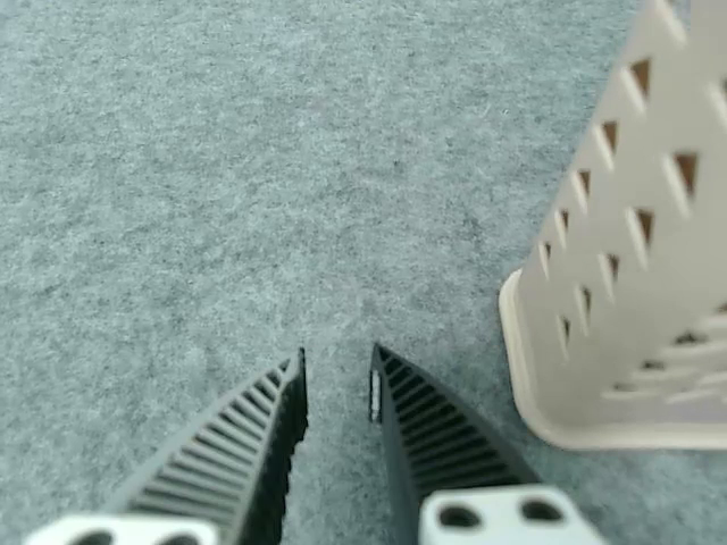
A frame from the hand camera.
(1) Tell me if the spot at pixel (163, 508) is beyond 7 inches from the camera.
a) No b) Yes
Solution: a)
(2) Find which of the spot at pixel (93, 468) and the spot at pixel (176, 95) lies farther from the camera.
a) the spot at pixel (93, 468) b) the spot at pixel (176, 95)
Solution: b)
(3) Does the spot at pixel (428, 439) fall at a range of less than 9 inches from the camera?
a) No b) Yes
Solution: b)
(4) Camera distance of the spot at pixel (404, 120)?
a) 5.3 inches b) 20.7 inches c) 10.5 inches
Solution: c)
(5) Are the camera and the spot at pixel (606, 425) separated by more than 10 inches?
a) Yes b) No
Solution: b)
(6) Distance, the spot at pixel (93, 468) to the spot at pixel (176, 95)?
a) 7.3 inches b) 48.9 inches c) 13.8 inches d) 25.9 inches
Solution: a)
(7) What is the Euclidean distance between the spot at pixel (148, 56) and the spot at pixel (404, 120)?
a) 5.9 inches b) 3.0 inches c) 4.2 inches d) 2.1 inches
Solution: a)
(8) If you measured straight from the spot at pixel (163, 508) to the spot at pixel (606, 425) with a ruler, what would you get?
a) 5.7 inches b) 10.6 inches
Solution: a)
